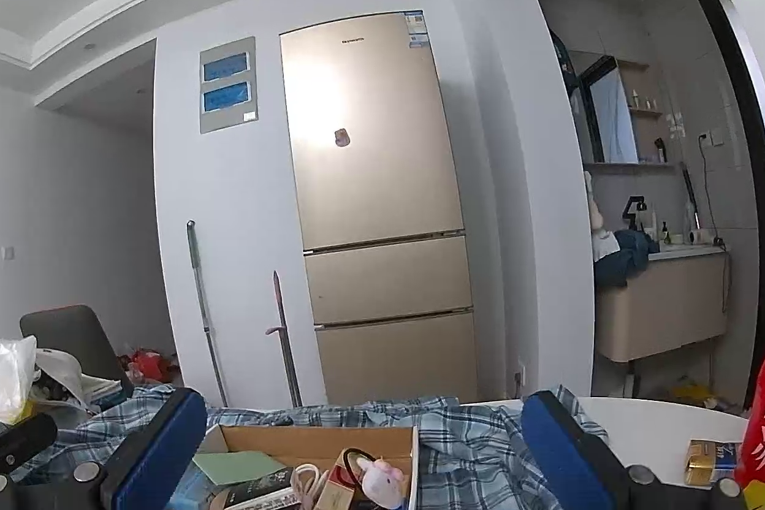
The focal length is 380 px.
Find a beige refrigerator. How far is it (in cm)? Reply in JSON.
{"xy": [370, 143], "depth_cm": 114.5}
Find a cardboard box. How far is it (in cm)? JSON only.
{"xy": [292, 445], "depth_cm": 39.8}
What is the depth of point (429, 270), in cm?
117.4
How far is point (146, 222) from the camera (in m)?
3.258
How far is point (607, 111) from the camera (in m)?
1.518
